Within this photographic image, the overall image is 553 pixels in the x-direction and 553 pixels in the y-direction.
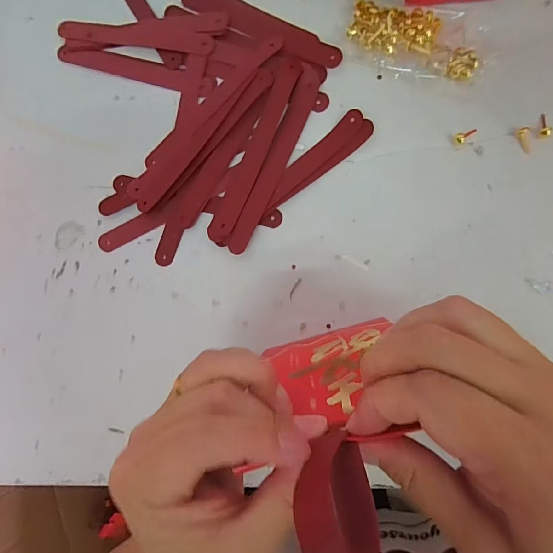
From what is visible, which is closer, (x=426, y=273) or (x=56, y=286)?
(x=426, y=273)

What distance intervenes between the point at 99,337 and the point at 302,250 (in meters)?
0.166

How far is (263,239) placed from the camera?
25.5cm

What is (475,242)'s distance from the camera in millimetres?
231

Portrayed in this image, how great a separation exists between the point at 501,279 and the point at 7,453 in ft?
1.269

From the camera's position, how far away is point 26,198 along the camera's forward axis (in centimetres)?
28.3

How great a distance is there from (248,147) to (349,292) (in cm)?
12.4

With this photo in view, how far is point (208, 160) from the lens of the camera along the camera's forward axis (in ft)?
0.846

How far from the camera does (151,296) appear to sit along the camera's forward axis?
26.6 centimetres

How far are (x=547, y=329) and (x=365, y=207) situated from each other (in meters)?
0.137

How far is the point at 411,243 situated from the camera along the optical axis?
238 mm

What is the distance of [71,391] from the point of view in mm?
271

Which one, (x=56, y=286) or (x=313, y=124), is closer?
(x=313, y=124)

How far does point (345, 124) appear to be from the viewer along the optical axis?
242 mm

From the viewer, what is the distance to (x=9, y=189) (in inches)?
11.25

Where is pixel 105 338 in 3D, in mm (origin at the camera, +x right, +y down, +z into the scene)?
(-129, 47, 269)

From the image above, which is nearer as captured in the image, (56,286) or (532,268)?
(532,268)

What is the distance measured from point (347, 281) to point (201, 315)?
0.106 metres

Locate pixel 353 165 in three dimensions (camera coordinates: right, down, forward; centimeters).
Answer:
(5.2, -7.6, 24.5)

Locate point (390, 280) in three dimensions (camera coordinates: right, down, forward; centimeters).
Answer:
(7.6, 0.3, 23.8)

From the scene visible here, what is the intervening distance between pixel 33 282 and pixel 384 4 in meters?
0.320
